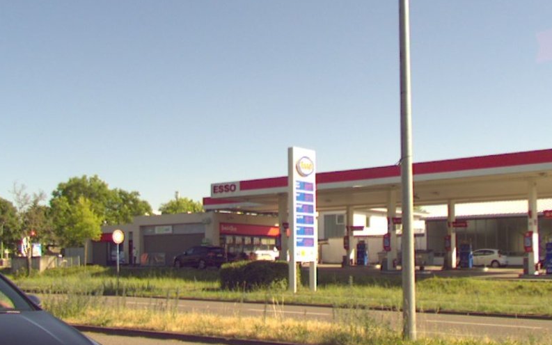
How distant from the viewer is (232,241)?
56762mm

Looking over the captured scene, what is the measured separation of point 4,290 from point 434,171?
108 ft

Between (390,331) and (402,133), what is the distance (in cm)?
276

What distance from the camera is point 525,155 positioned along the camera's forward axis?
3408cm

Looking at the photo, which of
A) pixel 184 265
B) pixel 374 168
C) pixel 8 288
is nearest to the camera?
pixel 8 288

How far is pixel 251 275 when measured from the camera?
105 feet

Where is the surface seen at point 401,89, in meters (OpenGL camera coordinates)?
(1.77, 1.13, -10.18)

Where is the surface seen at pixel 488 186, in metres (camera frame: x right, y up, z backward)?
(12.00, -0.84, -40.86)

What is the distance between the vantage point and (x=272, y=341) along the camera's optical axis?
414 inches

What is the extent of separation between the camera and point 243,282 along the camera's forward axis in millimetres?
32388

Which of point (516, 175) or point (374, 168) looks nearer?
point (516, 175)

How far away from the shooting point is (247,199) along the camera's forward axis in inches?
1854

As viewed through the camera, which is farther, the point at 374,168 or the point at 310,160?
the point at 374,168

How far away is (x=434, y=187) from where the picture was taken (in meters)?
40.1

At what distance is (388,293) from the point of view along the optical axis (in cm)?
2871

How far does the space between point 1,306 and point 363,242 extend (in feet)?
199

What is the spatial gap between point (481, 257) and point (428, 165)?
21428 mm

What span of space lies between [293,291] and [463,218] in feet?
106

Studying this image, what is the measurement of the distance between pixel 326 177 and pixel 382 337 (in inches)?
1202

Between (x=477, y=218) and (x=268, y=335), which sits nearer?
(x=268, y=335)

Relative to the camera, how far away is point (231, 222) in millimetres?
55959

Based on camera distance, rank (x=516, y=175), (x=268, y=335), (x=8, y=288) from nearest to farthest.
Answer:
(x=8, y=288) → (x=268, y=335) → (x=516, y=175)

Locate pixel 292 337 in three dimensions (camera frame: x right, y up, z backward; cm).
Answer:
(25, -244, -1042)
